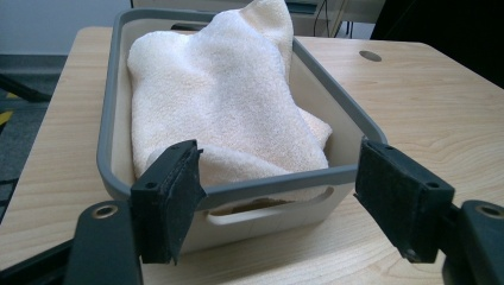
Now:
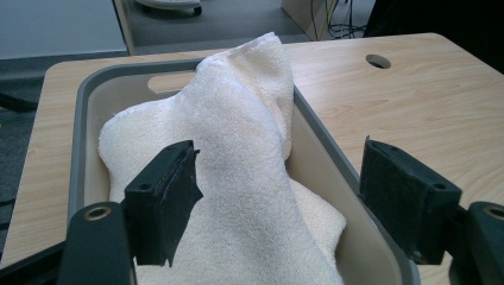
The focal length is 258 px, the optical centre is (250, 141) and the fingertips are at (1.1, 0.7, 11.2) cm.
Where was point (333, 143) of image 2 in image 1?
[328, 75]
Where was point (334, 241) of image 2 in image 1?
[322, 143]
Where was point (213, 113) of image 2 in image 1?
[226, 37]
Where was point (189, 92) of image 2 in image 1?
[206, 30]
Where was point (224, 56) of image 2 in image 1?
[236, 11]
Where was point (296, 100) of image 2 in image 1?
[295, 48]
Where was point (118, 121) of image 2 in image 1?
[147, 37]
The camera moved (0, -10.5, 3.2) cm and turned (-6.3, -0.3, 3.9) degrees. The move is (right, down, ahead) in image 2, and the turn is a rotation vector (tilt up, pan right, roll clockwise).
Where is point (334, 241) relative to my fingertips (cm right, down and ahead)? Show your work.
Match in image 1: (322, 143)
Lens distortion: small
Without the rotation = (322, 143) rotated by (6.3, 0.3, -3.9) degrees = (323, 110)
Disparity in y = 110 - 241 = -131 px
Pixels from centre = 110 - 141 = -31 px
Depth = (focal length · move down - pixels from centre · move ahead) / disparity = (258 · (-10.5) - (-31) · 3.2) / (-131) = (-2709 - (-99.2)) / (-131) = -2609.8 / (-131) = 19.9 cm
Right of the camera = (x - centre x) · depth / focal length = (334 - 250) · 19.9 / 258 = 6.5 cm
Down from the camera = (y - centre y) · depth / focal length = (241 - 141) · 19.9 / 258 = 7.7 cm
From the fingertips = (right, down, depth) - fingertips = (6.5, 7.7, 19.9) - (1.1, 0.7, 11.2) = (5.4, 7.0, 8.7) cm
Is that point where the fingertips would close? no
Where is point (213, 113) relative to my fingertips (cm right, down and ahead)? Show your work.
Match in image 1: (226, 37)
Lens distortion: small
Without the rotation = (226, 37) rotated by (6.3, 0.3, -3.9) degrees = (218, 4)
Disparity in y = 4 - 113 = -109 px
Pixels from centre = 4 - 141 = -137 px
Depth = (focal length · move down - pixels from centre · move ahead) / disparity = (258 · (-10.5) - (-137) · 3.2) / (-109) = (-2709 - (-438.4)) / (-109) = -2270.6 / (-109) = 20.8 cm
Right of the camera = (x - centre x) · depth / focal length = (213 - 250) · 20.8 / 258 = -3.0 cm
Down from the camera = (y - centre y) · depth / focal length = (113 - 141) · 20.8 / 258 = -2.3 cm
From the fingertips = (right, down, depth) - fingertips = (-3.0, -2.3, 20.8) - (1.1, 0.7, 11.2) = (-4.1, -3.0, 9.6) cm
Is that point where the fingertips would close? no
